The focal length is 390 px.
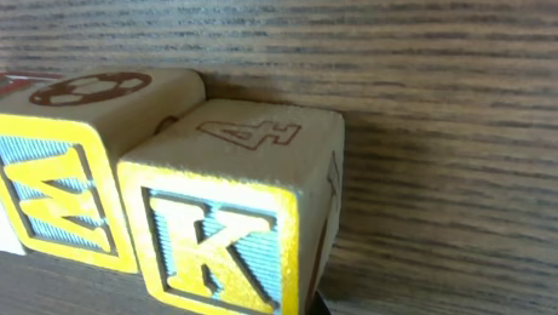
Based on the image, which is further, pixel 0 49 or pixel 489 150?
pixel 0 49

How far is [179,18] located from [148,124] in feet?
0.084

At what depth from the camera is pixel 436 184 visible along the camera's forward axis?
0.076 m

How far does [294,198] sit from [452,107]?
0.035 m

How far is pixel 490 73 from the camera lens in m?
0.064

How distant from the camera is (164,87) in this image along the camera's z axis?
7.3cm

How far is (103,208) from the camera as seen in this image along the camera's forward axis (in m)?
0.066

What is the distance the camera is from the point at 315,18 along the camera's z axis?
70 millimetres

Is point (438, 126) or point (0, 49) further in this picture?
point (0, 49)

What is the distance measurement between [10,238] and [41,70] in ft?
0.140

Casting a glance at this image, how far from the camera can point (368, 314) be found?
0.318 feet

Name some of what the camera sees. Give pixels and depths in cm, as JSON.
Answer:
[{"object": "yellow cube", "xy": [49, 189], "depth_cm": 6.8}]

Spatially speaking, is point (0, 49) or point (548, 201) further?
point (0, 49)

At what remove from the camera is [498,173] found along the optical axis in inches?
2.77

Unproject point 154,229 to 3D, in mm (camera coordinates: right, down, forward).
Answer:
(-20, 12, 64)

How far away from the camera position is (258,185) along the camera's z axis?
0.054m

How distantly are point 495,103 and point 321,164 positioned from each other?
0.106ft

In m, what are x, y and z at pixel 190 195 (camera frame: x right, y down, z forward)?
(-0.013, 0.006, 0.058)
